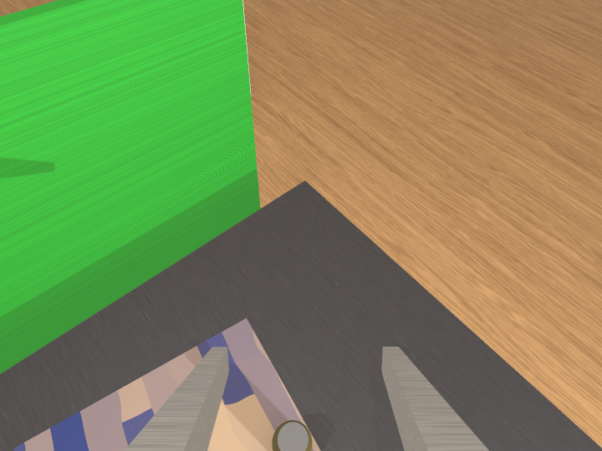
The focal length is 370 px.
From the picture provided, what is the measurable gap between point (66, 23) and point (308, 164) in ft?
5.018

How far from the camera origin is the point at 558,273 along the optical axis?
164.4 cm

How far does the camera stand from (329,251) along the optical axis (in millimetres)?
641

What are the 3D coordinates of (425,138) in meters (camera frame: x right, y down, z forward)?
(0.703, -0.491, 2.097)

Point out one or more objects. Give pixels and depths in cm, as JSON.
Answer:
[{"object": "bottle", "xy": [292, 437], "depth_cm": 36.2}]

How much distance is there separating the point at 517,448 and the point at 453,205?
58.32 inches

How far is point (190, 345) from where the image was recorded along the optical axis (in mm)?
544

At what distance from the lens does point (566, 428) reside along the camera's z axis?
50.2 centimetres

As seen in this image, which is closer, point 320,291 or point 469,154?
point 320,291

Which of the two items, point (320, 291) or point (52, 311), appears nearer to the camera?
point (320, 291)

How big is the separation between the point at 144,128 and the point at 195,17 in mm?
193

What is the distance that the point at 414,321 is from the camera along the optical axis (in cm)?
57.7

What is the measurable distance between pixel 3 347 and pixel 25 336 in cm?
3.9

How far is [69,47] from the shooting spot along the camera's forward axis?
47.3 cm

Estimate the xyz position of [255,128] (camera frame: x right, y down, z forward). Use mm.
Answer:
(-255, -545, 2088)

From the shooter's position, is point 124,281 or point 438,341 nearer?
point 438,341

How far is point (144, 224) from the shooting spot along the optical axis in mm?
777

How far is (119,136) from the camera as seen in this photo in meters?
0.604
